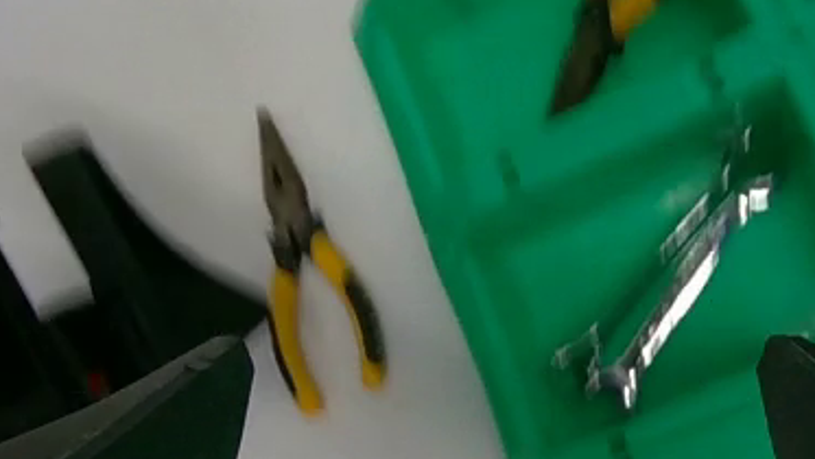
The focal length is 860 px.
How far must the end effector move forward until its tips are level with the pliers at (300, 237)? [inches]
around 8.2 inches
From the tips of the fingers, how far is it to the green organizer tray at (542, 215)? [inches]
around 9.5 inches
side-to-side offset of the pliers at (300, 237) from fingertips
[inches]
left by 4.1 inches
